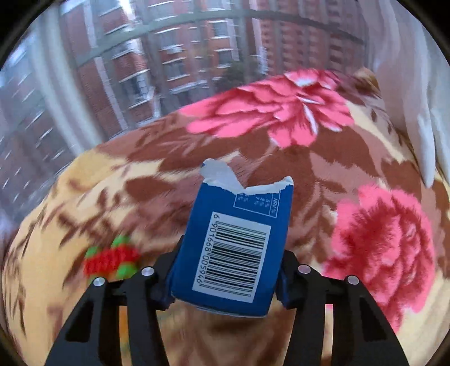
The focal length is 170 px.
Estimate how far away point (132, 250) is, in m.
0.136
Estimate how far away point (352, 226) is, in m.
0.129
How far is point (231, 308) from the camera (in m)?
0.067
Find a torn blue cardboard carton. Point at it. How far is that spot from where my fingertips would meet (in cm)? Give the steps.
Where the fingertips would meet: at (228, 243), depth ≈ 12.9 cm
Torn blue cardboard carton: at (235, 245), depth ≈ 7.6 cm
Forward = object depth - fingertip depth = 7.6 - 12.9 = -5.3 cm
Right of the fingertips ≈ 0.3 cm
Down from the fingertips ≈ -1.4 cm
Distance = √(forward² + right² + down²) = √((-5.3)² + 0.3² + (-1.4)²) = 5.5 cm
